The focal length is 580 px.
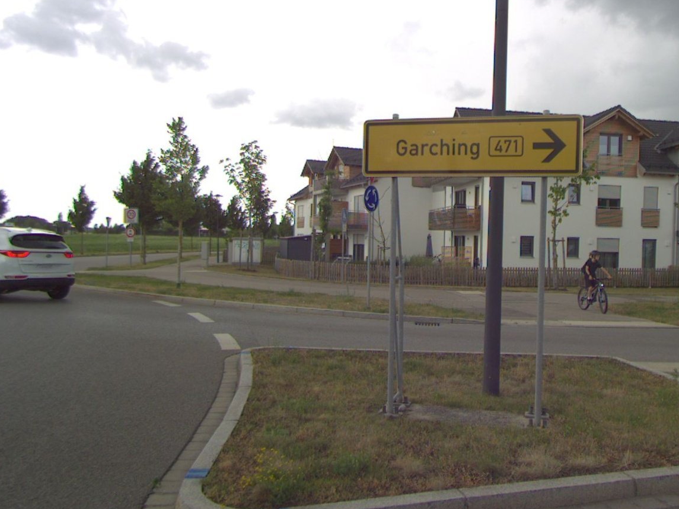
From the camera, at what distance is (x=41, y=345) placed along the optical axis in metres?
7.82

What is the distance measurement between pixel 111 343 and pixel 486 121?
579 cm

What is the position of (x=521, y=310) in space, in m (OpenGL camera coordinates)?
(4.41, -1.31, -13.81)

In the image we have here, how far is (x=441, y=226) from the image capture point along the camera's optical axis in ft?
138

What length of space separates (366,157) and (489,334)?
581 cm

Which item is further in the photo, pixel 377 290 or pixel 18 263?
pixel 377 290

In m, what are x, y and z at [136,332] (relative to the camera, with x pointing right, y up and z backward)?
(-2.96, -1.11, -8.88)

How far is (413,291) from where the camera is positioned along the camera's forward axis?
19.2 meters

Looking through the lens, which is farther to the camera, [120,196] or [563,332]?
[120,196]

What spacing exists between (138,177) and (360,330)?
99.7 ft

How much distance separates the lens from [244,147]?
3444 centimetres

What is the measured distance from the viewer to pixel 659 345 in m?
8.89

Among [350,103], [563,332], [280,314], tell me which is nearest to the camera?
[350,103]

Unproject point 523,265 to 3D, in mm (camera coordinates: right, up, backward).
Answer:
(8859, -506, -27387)

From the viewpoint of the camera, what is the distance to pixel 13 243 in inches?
515

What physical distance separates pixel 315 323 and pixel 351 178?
5.99 metres

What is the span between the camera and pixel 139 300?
542 inches

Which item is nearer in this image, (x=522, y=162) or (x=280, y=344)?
(x=522, y=162)

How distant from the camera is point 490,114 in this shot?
4.53 m

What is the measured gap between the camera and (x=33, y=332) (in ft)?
28.6

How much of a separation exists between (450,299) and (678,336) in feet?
23.7

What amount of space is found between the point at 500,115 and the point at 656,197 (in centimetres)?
3245

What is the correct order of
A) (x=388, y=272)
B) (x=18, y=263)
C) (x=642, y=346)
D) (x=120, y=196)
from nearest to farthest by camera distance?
(x=642, y=346), (x=18, y=263), (x=388, y=272), (x=120, y=196)
